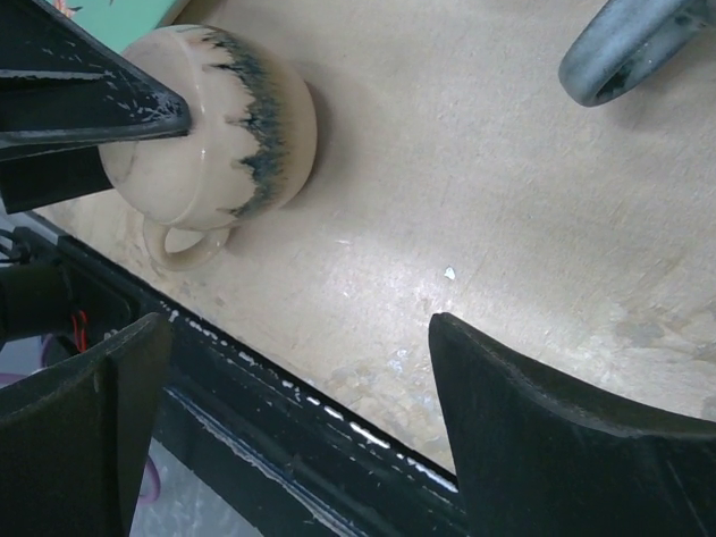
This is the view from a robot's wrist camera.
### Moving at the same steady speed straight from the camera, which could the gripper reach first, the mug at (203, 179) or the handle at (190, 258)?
the mug

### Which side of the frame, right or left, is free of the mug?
right

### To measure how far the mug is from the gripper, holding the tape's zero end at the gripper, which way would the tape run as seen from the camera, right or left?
left

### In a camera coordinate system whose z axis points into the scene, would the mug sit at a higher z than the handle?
no

